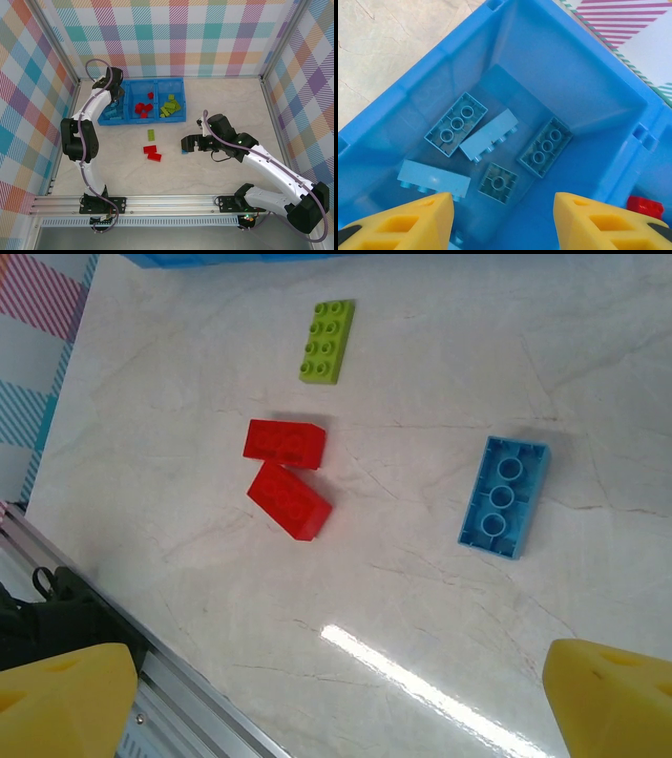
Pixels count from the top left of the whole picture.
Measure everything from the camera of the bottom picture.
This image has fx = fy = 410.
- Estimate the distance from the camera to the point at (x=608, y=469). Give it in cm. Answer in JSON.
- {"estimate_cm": 21.9}
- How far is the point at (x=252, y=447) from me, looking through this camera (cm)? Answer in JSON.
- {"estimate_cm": 33.2}
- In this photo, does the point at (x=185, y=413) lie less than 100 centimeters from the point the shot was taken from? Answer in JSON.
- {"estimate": true}
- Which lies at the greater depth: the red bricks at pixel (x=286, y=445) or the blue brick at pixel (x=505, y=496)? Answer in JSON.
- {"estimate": "red bricks"}
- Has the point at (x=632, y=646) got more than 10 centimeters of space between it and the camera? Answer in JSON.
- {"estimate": true}
